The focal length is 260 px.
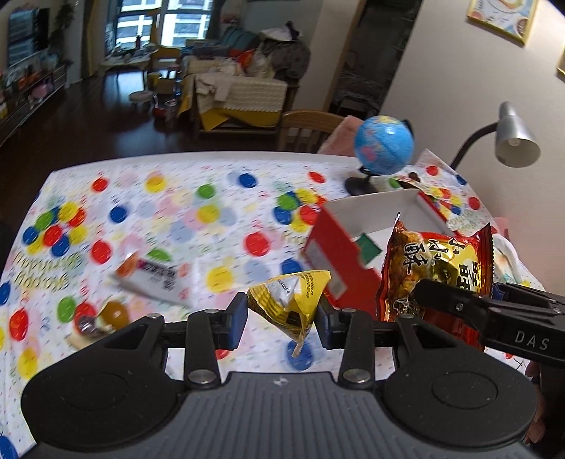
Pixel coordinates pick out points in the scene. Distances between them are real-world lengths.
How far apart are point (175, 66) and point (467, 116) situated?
3931 millimetres

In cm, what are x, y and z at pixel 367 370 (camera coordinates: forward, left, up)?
(6.1, -2.3, -3.6)

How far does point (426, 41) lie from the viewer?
0.82 m

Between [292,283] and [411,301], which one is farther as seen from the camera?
[411,301]

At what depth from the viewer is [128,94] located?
8.254 feet

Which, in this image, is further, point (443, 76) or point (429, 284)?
point (443, 76)

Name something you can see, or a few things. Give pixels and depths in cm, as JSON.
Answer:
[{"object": "small yellow packet", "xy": [290, 300], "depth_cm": 12.6}, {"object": "red box", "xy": [339, 261], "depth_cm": 36.8}, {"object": "white bar", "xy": [152, 279], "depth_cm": 31.7}]

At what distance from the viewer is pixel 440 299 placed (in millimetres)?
135

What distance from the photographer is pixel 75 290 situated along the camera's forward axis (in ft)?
0.96

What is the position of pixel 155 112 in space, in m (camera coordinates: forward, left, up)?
(2.149, 1.193, 1.183)

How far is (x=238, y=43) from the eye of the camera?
260.5 centimetres

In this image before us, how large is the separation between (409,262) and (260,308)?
0.11 meters

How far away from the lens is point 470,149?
784mm

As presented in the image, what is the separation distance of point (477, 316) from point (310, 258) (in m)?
0.33

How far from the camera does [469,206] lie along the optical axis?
0.67 metres

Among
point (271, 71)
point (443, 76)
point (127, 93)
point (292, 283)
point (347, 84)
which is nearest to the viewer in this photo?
point (292, 283)

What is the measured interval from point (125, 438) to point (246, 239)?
41.1 cm

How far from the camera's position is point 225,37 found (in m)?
3.07
